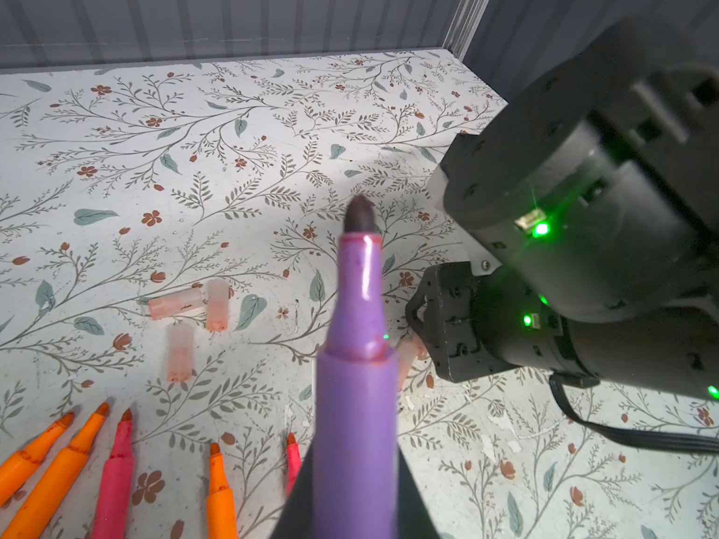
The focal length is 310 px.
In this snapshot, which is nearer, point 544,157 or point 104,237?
point 544,157

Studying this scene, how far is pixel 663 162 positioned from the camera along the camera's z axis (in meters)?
0.079

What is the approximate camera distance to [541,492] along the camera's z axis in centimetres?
24.1

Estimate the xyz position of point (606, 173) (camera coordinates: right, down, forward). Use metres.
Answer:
(0.063, -0.023, 0.082)

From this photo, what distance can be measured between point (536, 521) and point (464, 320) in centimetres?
15.8

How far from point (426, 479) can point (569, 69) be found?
23.6 cm

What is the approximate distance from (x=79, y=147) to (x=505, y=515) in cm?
47.4

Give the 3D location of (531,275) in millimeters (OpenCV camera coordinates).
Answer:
(56, 2, 105)

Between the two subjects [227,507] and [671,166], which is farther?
[227,507]

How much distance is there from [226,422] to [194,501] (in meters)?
0.042

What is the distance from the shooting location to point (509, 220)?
0.300 feet

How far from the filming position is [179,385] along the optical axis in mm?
218

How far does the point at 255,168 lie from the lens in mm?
344

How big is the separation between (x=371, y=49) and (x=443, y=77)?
15.0 centimetres

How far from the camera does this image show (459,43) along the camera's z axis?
26.85 inches

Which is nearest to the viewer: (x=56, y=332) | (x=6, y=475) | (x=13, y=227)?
(x=6, y=475)

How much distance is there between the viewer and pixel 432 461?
234 millimetres

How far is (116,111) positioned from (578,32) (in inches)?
26.84

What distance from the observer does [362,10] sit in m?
0.539

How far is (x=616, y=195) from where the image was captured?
0.083 m

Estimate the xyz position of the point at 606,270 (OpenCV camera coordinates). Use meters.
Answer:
(0.071, 0.000, 0.092)

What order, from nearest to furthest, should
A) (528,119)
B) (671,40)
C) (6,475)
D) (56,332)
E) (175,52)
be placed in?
(671,40), (528,119), (6,475), (56,332), (175,52)

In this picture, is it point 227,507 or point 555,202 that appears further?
point 227,507
